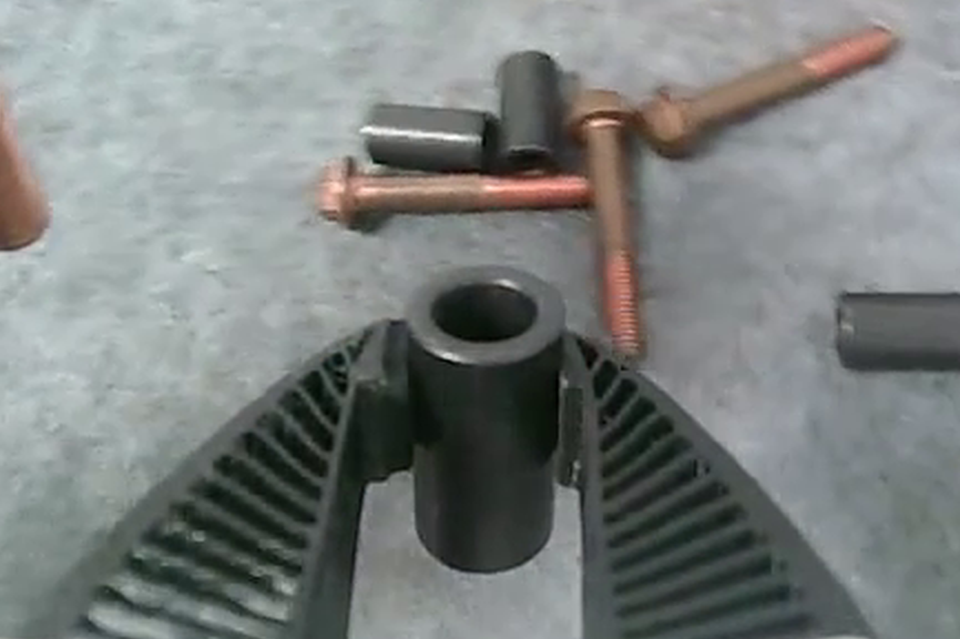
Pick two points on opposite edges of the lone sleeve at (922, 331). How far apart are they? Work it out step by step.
Actual span ≈ 1.7 cm
Edges: (922, 293), (922, 369)
Apparent span = 369 − 293 = 76 px
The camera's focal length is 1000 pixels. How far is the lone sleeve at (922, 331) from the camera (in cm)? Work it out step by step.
Depth = focal length × actual span ÷ apparent span = 1000 × 1.7 ÷ 76 = 22.4 cm
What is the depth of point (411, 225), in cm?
28.1
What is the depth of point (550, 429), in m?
0.123
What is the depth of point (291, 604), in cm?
8.2
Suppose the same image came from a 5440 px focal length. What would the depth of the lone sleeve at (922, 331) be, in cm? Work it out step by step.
Depth = focal length × actual span ÷ apparent span = 5440 × 1.7 ÷ 76 = 121.7 cm
